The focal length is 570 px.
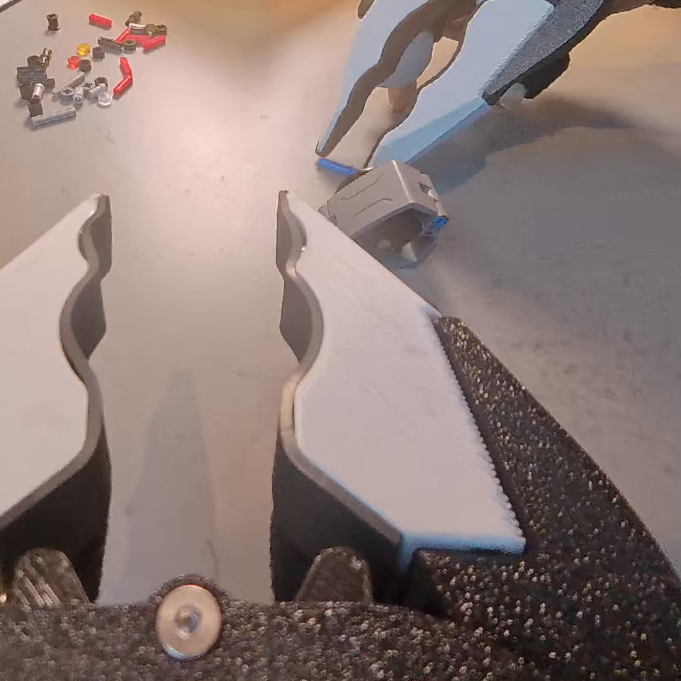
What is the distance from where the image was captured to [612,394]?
248 mm

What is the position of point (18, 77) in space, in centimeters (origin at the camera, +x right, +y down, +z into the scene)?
(-17.9, -14.6, 27.0)

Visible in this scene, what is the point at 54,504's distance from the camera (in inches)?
2.53

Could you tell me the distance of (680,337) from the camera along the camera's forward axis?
270 millimetres

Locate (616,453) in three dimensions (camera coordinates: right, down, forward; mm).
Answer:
(89, 36, 235)

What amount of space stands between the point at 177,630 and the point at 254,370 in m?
0.165

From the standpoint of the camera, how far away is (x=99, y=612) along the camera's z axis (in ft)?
0.173

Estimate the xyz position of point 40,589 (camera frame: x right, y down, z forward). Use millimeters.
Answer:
(-31, 25, 56)

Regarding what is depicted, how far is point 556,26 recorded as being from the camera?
0.232 metres

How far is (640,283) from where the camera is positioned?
0.282 meters

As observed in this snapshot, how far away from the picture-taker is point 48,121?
26.0 centimetres

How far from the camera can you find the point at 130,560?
0.575 ft

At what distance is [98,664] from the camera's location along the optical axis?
1.96 inches
